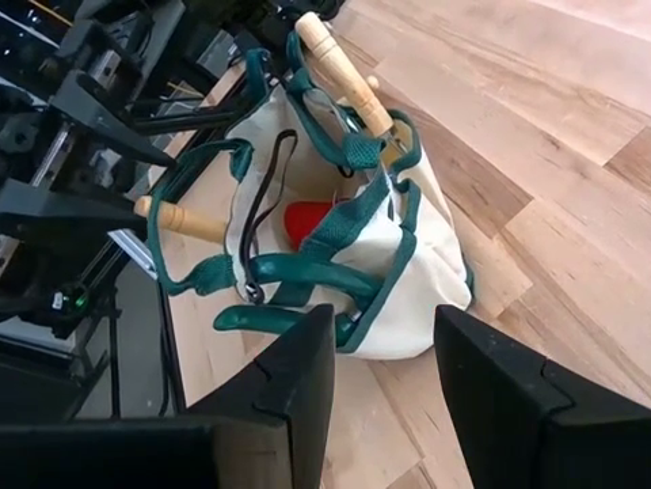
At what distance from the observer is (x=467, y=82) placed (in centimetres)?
40.3

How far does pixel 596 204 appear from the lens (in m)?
0.282

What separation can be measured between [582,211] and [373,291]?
166 millimetres

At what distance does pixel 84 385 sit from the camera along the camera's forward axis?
284.8 cm

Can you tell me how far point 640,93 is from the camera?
0.289 m

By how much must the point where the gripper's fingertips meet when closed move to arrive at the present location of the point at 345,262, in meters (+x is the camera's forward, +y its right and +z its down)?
(0.124, -0.006, -0.009)

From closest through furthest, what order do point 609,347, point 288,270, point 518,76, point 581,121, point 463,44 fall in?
point 288,270
point 609,347
point 581,121
point 518,76
point 463,44

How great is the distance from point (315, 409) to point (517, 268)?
0.870ft

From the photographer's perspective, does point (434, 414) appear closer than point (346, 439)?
Yes

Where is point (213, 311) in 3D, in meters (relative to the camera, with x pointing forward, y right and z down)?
(0.539, -0.135, 0.081)

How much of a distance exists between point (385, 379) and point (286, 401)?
0.971ft

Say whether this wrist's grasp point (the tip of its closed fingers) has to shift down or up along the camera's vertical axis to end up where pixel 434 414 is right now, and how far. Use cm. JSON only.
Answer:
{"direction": "down", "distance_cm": 10.1}

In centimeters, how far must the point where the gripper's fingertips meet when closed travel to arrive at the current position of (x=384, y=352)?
16.1

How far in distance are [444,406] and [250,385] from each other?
0.268 metres

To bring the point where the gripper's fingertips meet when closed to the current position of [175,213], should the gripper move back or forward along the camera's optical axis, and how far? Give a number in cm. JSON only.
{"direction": "forward", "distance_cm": 16.8}

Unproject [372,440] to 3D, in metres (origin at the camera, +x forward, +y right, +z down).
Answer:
(0.328, 0.036, 0.148)

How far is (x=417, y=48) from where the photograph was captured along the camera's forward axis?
47.3 centimetres

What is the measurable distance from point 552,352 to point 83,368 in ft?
10.780

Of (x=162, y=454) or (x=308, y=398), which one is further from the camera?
(x=308, y=398)

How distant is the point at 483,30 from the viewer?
41.6 cm

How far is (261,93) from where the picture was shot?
0.343 meters

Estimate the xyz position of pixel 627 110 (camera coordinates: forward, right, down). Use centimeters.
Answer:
(29.1, 21.1, -9.3)

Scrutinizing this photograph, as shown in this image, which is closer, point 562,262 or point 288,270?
point 288,270

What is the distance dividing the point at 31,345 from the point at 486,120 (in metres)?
3.344

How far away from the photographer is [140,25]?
3.371ft

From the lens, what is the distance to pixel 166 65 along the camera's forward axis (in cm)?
99.2

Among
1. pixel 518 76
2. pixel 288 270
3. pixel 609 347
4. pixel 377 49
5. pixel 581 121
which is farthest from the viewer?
pixel 377 49
